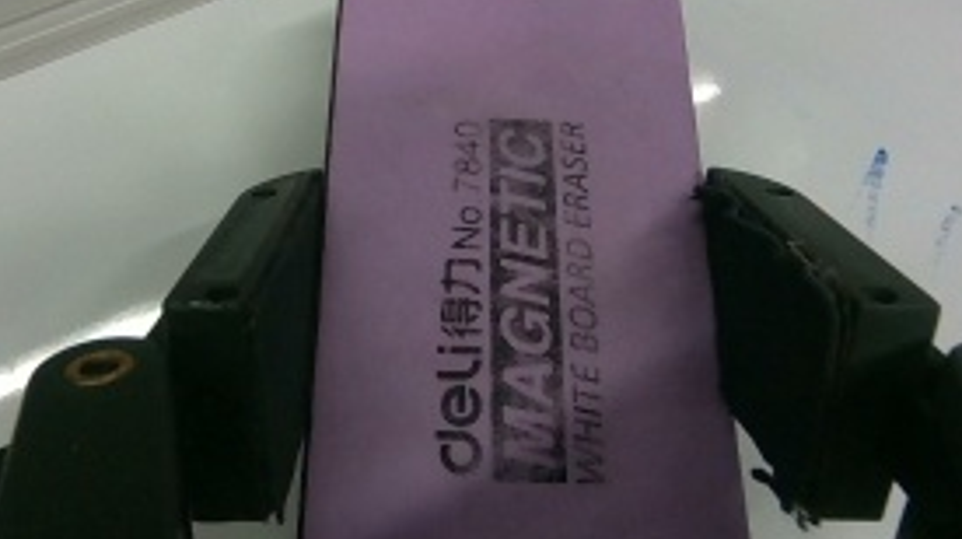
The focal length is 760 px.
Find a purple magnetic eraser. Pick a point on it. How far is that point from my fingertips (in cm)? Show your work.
Where the fingertips would meet: at (509, 247), depth: about 11.2 cm
Purple magnetic eraser: at (526, 495), depth: about 7.5 cm
Ahead = object depth - fingertip depth = 7.5 - 11.2 = -3.7 cm
Right of the fingertips: about -0.2 cm
Down from the fingertips: about 2.2 cm
Distance = sqrt(ahead^2 + right^2 + down^2) = sqrt((-3.7)^2 + (-0.2)^2 + 2.2^2) = 4.3 cm
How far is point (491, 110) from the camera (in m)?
0.092
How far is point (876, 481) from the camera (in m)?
0.069
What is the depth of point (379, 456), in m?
0.076
